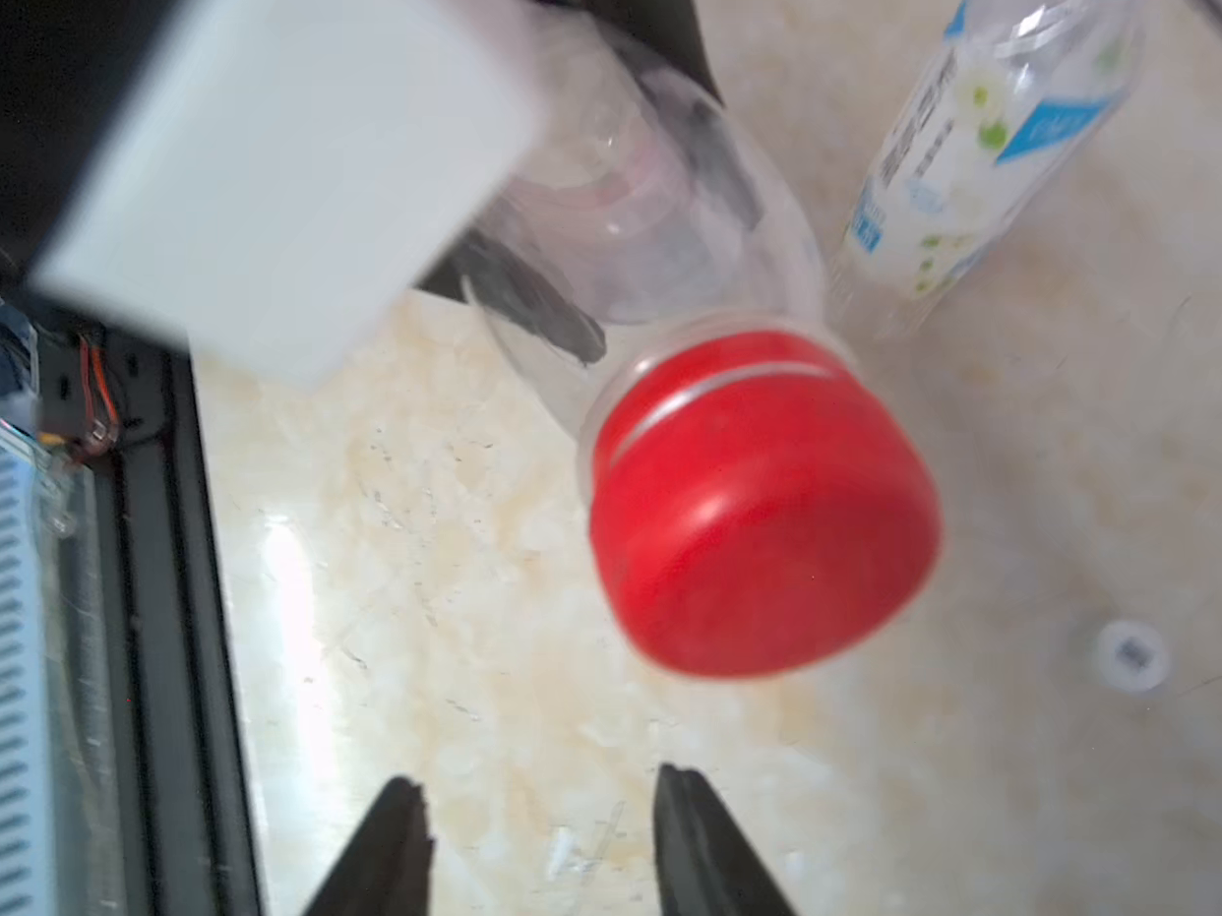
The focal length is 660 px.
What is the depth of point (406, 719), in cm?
32.4
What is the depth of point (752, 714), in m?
0.316
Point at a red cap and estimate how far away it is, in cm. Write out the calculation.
Location: (763, 502)
Endpoints: (598, 566), (908, 442)
Apparent size = √((908 - 598)² + (566 - 442)²) = 334 px
True size ≈ 3.0 cm
Distance from the camera = focal length · true size / apparent size = 660 · 3.0 / 334 = 5.9 cm
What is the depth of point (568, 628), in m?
0.334
